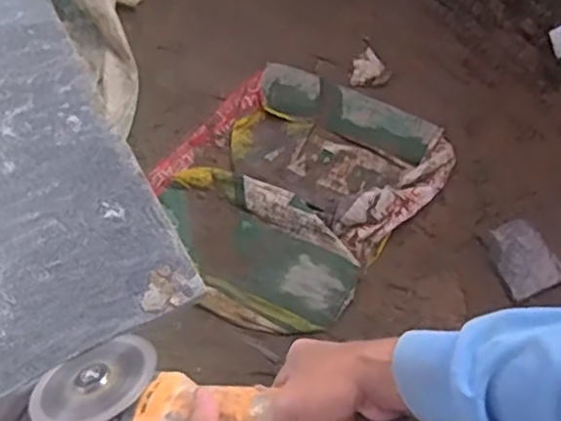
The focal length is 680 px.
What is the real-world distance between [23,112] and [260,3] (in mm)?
532

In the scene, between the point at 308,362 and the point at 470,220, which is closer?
the point at 308,362

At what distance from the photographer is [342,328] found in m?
0.837

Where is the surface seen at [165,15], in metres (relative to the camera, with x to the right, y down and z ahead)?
(-0.194, -0.331, 1.158)

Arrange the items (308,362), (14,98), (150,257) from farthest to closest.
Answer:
1. (14,98)
2. (150,257)
3. (308,362)

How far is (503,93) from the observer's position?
1024 mm

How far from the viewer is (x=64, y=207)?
678 millimetres

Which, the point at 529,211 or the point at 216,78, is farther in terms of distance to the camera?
the point at 216,78

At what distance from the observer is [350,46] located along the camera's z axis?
108.8cm

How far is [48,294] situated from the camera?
2.056 feet

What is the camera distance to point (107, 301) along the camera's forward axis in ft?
2.037

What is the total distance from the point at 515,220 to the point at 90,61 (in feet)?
2.266

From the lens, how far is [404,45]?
1078 millimetres

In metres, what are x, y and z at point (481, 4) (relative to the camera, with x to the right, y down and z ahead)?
(0.337, -0.346, 1.126)

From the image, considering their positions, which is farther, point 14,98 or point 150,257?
point 14,98

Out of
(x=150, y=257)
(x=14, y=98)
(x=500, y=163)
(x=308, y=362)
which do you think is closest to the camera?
(x=308, y=362)

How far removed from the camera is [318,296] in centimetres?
84.9

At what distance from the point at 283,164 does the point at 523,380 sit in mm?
638

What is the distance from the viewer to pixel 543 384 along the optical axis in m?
0.369

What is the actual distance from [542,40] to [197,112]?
1.861 feet

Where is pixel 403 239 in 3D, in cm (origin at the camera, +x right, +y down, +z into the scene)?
(16.4, 3.9, 89.8)

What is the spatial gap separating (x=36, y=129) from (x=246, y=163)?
0.320 m

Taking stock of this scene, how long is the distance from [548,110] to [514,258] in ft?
0.904
